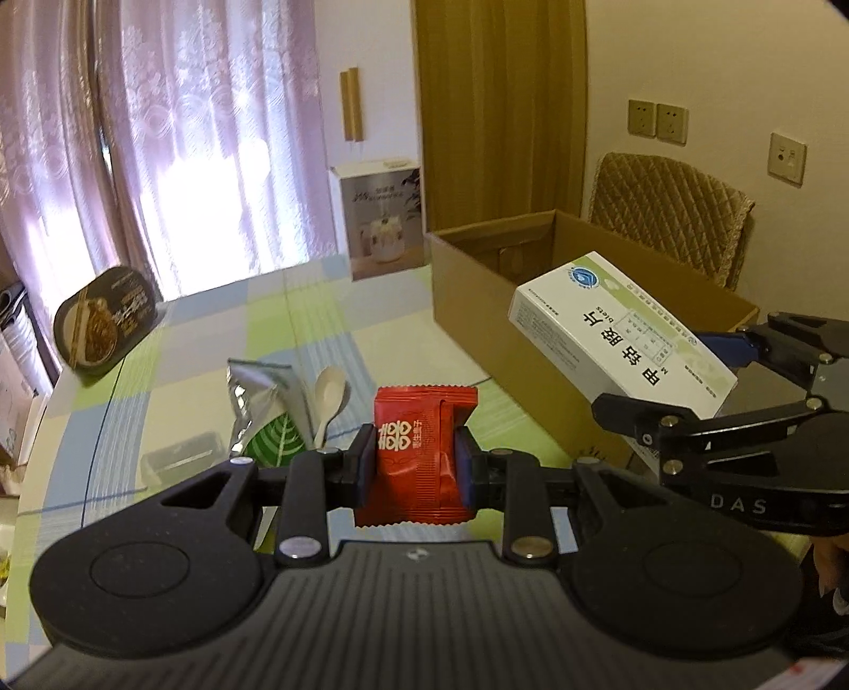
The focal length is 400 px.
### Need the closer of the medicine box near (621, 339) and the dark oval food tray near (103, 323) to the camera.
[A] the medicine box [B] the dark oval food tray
[A] the medicine box

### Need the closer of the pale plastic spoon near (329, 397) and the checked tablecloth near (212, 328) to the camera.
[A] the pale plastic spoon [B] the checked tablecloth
[A] the pale plastic spoon

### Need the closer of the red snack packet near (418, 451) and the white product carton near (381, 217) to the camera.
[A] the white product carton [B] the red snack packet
[B] the red snack packet

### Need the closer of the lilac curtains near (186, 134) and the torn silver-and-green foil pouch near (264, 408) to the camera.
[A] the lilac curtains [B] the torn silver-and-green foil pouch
[B] the torn silver-and-green foil pouch

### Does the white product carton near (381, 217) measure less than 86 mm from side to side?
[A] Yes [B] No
[B] No

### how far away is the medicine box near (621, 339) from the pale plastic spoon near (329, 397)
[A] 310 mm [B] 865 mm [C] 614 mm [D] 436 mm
[A] 310 mm

